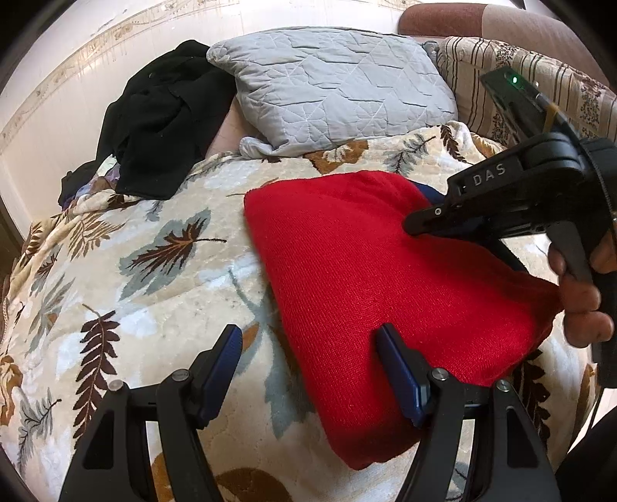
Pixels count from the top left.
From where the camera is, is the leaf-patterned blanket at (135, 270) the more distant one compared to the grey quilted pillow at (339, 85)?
no
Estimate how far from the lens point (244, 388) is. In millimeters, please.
145
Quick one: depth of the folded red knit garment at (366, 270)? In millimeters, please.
143
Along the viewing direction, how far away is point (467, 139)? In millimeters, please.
375
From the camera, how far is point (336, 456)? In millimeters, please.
108
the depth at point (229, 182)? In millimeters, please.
356
